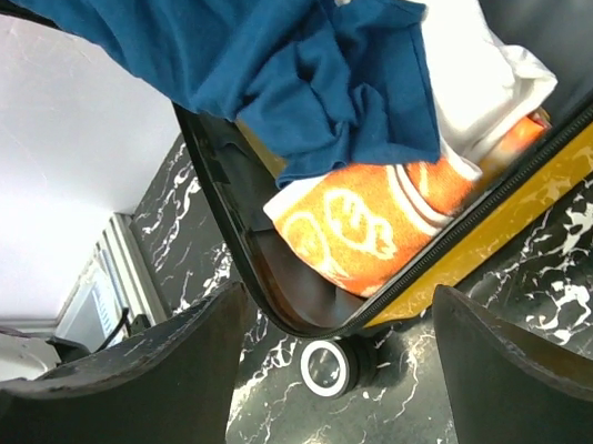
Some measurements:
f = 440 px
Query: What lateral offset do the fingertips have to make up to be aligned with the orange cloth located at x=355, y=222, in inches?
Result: 0.4 inches to the right
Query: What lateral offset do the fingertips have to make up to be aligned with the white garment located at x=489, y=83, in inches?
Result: 3.6 inches to the right
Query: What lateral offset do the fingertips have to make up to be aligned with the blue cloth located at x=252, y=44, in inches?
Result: 2.2 inches to the left
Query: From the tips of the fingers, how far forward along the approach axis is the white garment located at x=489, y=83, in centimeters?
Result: 15.8 centimeters
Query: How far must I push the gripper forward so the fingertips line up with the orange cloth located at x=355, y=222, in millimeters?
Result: 103 millimeters
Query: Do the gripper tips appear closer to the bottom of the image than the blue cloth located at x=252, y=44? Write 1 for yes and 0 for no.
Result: 1
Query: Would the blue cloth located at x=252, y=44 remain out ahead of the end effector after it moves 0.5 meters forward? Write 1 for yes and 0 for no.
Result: 0
